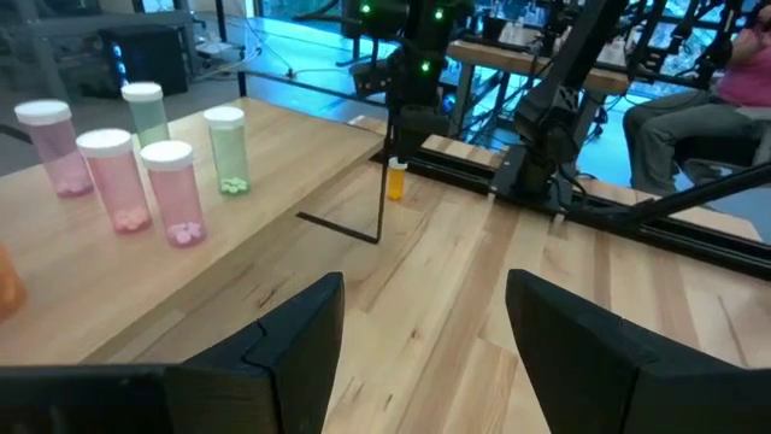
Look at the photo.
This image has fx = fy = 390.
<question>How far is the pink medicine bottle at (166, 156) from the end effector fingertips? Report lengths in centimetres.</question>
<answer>17.9cm.</answer>
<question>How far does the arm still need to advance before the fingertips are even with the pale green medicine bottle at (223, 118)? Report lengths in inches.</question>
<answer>7.1in.</answer>
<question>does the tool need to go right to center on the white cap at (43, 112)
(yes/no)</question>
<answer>No.</answer>
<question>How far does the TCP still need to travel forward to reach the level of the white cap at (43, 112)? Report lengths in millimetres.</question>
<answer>156mm.</answer>
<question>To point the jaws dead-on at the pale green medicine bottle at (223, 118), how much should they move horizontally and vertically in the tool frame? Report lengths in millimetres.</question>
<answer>126mm to the left / 30mm up.</answer>
